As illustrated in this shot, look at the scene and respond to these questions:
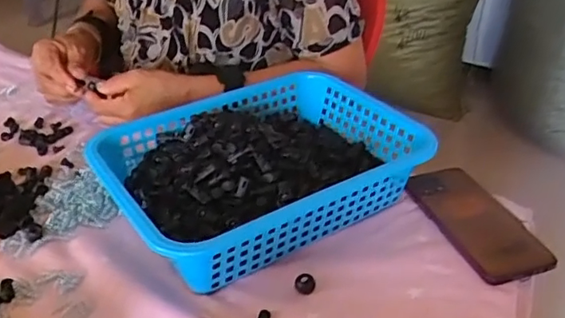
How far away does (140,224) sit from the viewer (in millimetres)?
443

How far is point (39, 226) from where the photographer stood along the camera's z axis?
55.4 centimetres

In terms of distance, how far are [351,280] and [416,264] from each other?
0.068 metres

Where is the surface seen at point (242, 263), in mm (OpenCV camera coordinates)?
(-34, 90, 482)

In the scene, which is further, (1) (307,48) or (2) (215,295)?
(1) (307,48)

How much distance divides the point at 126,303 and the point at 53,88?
1.161 feet

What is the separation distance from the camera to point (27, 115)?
76.2cm

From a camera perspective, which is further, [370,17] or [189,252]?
[370,17]

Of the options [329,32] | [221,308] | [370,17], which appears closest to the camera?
[221,308]

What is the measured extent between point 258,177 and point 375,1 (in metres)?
0.519

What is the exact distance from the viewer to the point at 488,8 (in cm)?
177.1

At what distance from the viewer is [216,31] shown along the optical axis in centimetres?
73.8

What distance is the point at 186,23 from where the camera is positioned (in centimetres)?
74.3

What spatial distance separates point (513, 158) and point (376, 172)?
1.380m

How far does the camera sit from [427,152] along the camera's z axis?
1.761 feet

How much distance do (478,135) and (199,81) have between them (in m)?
1.269

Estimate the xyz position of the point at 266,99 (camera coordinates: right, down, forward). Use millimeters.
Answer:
(-19, -70, 658)

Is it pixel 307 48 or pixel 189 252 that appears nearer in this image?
pixel 189 252

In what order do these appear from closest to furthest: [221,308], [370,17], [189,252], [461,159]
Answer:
[189,252] < [221,308] < [370,17] < [461,159]

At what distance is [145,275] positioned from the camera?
0.494 meters

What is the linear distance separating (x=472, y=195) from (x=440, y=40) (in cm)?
122.9

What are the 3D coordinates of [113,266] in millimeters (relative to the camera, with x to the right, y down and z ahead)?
(-152, 97, 506)

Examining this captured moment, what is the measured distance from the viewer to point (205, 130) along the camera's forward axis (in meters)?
0.569
